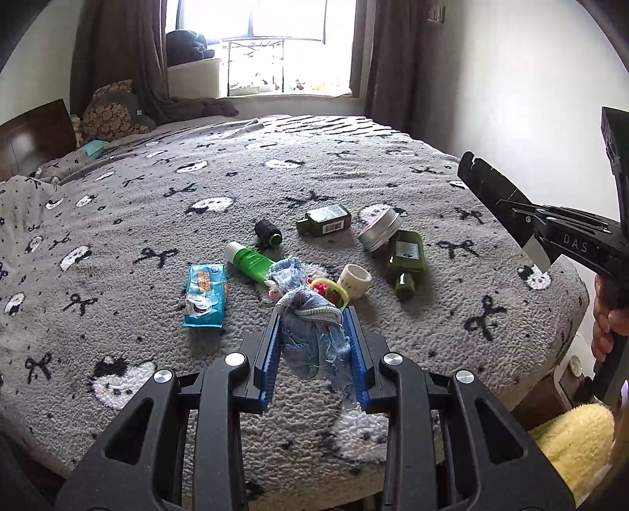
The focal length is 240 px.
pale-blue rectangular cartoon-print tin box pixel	can't see any pale-blue rectangular cartoon-print tin box
the blue wipes packet depth estimate (cm)	23.6
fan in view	NO
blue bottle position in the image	not in this picture
pixel of the grey patterned blanket	(157, 196)
distance camera to the green tube (cm)	29.2
the flat green bottle located at (324, 219) / pixel (416, 55) distance (cm)	185.8
